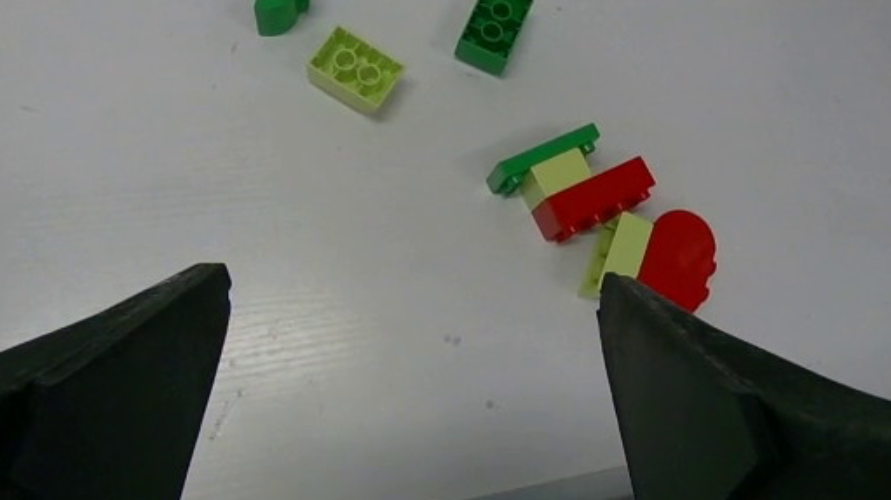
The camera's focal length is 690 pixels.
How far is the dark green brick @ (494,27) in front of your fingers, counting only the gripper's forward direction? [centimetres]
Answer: 26.1
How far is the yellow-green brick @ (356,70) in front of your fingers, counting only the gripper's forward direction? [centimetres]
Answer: 22.8
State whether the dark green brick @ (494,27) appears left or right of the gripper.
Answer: right
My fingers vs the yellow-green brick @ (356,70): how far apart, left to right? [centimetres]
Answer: left: 4.2
